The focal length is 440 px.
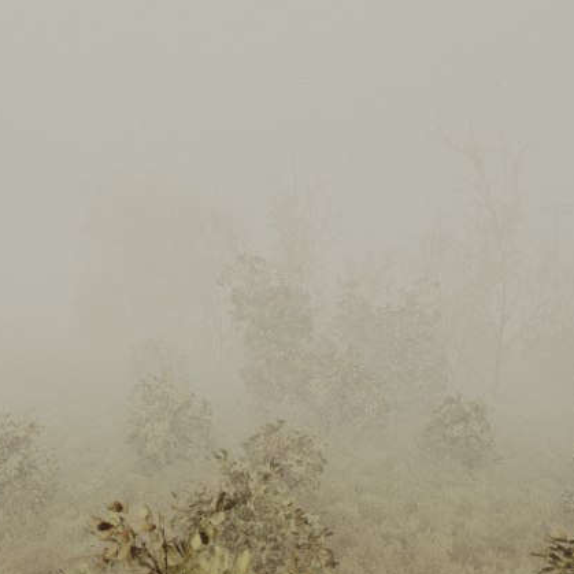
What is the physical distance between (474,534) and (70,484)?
9032mm

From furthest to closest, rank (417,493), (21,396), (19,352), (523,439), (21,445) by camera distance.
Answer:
(19,352)
(21,396)
(523,439)
(417,493)
(21,445)

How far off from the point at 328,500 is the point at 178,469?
3.88 meters

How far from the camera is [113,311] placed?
3220 centimetres

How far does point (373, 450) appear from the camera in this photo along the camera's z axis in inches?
514

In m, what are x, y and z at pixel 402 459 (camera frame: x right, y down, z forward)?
(3.33, 5.09, 12.77)

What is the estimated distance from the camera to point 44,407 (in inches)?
635

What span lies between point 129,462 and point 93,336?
2785 centimetres

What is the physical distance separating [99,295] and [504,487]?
3126 centimetres

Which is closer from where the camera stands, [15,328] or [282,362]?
[282,362]

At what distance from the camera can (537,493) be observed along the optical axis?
10.3m

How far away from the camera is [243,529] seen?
5370 mm

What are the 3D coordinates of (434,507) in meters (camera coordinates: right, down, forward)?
(3.21, 4.86, 9.55)

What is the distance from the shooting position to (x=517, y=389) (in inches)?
920

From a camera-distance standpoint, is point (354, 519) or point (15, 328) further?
point (15, 328)

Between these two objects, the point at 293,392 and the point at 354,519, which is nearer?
the point at 354,519

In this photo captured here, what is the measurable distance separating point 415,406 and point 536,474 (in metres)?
8.19

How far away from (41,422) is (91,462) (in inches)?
142

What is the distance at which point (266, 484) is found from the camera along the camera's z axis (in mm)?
6149

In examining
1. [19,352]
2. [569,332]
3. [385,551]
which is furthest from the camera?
[19,352]

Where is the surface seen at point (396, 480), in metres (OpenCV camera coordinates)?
(2.89, 5.18, 11.59)

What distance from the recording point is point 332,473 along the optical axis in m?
11.5
